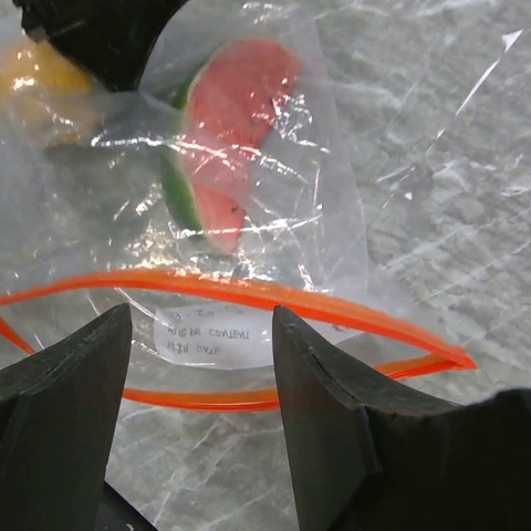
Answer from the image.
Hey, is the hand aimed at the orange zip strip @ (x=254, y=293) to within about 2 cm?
no

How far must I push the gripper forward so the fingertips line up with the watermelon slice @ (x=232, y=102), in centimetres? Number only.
18.3

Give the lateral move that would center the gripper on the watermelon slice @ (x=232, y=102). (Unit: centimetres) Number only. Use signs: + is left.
-1.5

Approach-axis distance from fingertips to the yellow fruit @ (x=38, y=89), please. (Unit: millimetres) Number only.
159

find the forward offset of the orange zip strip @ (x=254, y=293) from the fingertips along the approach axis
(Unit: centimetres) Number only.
3.6

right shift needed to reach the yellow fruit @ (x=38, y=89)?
no

